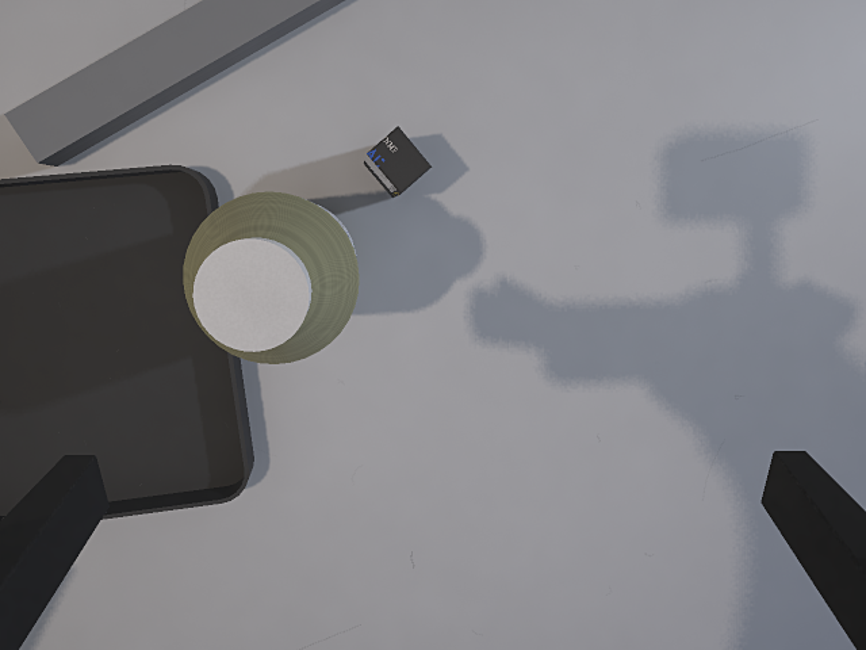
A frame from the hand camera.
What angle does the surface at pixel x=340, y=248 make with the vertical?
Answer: roughly 26°
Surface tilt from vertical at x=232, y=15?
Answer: roughly 90°
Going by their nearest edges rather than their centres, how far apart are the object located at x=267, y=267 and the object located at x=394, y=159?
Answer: roughly 1 inch
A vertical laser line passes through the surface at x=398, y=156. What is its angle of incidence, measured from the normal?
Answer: roughly 0°
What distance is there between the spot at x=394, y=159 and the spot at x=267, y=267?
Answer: roughly 5 inches
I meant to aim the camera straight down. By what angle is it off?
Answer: roughly 11°
